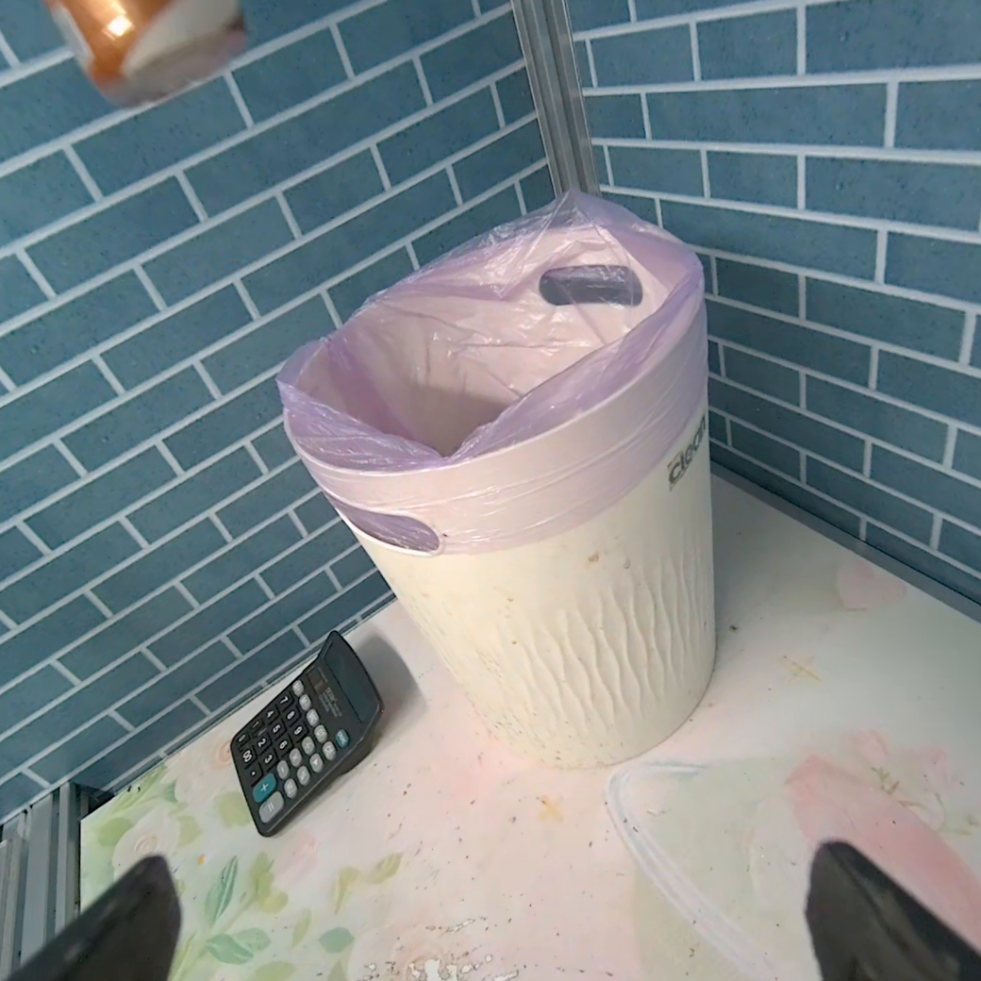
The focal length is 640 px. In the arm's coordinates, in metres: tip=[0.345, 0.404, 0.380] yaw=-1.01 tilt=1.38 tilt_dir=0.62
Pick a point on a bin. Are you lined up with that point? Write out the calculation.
Bin: at (523, 516)
Spot straight below the gripper: below the picture
Gap right in the picture ≈ -0.006 m
Gap up in the picture ≈ 0.206 m
Picture right, in the arm's axes = (cos(yaw), sin(yaw)) = (cos(-1.01), sin(-1.01)) = (0.532, -0.847)
Picture up, in the arm's axes = (-sin(yaw), cos(yaw)) = (0.847, 0.532)
Move = gap right × picture right + gap up × picture up = -0.006 × (0.532, -0.847) + 0.206 × (0.847, 0.532) = (0.171, 0.115) m
Goal = tip + move = (0.345, 0.404) + (0.171, 0.115) = (0.516, 0.519) m
Distance to move = √(0.171² + 0.115²) = 0.206 m
Lined up (within 0.02 m)? 0.206 ≥ 0.02, so no
